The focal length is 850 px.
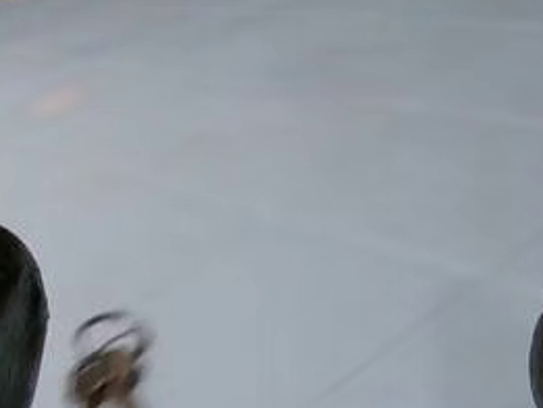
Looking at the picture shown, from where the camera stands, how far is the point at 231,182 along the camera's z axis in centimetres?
43.2

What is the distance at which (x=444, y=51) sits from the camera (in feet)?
1.705

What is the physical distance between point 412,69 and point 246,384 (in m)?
0.271

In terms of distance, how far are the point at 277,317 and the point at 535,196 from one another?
12.2 centimetres

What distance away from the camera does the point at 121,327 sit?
0.338 metres

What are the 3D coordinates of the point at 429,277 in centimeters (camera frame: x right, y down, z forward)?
(6.0, 2.9, 32.2)

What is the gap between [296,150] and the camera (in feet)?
1.464

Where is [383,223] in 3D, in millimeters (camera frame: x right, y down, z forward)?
(48, 9, 365)

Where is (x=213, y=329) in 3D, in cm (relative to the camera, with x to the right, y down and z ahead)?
(-2.3, 4.9, 32.5)

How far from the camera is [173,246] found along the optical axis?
1.270 ft

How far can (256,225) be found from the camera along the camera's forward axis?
38.7 centimetres

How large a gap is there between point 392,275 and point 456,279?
2.5cm

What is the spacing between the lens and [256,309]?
0.329 m

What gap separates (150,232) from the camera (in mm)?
404

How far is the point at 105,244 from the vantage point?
0.404 metres
